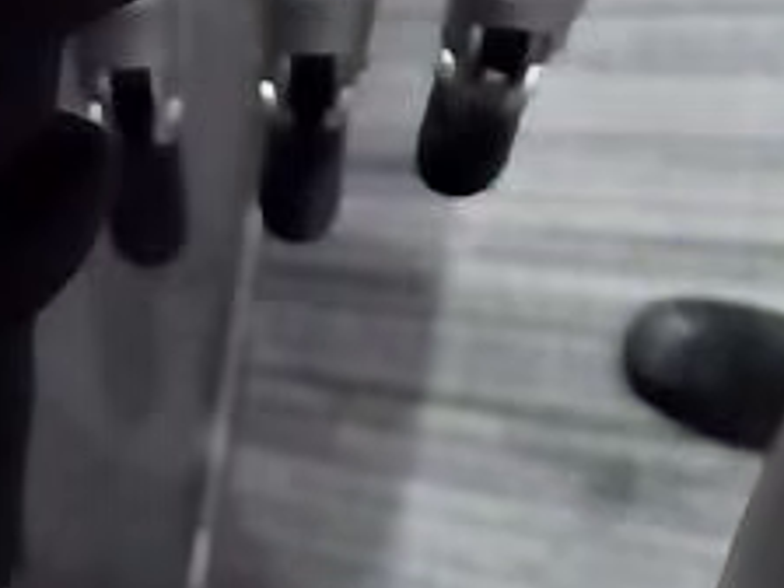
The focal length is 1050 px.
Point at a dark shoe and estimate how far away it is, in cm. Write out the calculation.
Pixel: (715, 365)
Endpoints: (693, 429), (734, 306)
Apparent size = √((734 − 693)² + (429 − 306)²) = 130 px
True size ≈ 6.7 cm
Depth = focal length × true size / apparent size = 1050 × 6.7 / 130 = 54.1 cm
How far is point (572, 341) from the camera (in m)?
0.58
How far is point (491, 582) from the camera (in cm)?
59.7
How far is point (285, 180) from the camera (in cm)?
17.7
